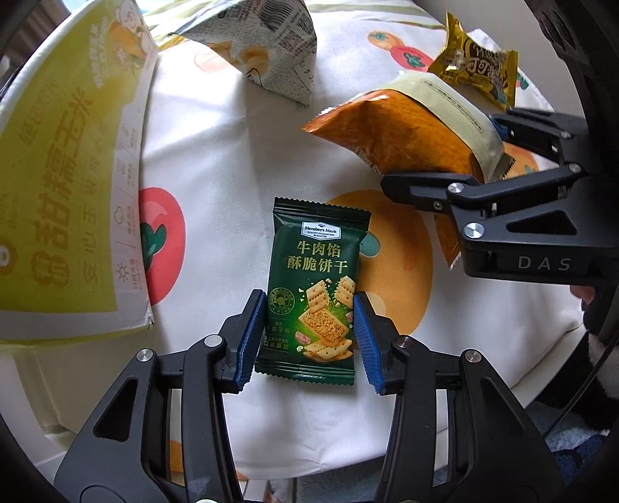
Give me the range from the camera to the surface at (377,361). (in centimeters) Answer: 7
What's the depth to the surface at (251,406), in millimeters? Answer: 113
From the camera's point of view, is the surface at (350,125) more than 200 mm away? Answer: no
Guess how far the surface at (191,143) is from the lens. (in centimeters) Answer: 15
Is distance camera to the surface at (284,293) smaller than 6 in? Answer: yes
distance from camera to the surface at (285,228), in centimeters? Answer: 12
